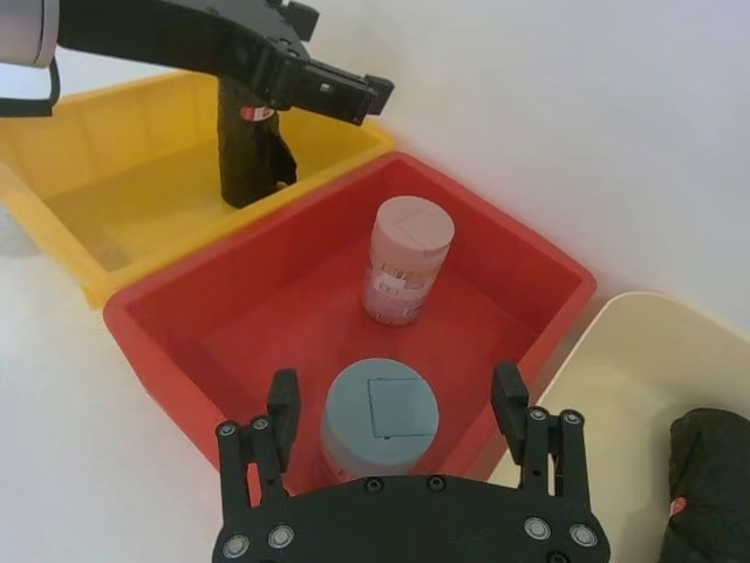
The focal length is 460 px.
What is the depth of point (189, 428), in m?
0.193
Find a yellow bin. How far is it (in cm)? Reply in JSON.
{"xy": [110, 182], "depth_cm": 36.4}
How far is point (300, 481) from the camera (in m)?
0.253
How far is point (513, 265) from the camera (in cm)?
33.3
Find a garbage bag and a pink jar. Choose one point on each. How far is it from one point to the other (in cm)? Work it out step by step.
Garbage bag: at (709, 462), depth ~ 26.7 cm
Pink jar: at (413, 231), depth ~ 27.8 cm
Gap in the image plane ~ 22.0 cm
Depth gap = 27.8 - 26.7 = 1.1 cm
Straight-line distance = sqrt(gap in the image plane**2 + depth gap**2) = sqrt(22.0**2 + 1.1**2) = 22.0 cm
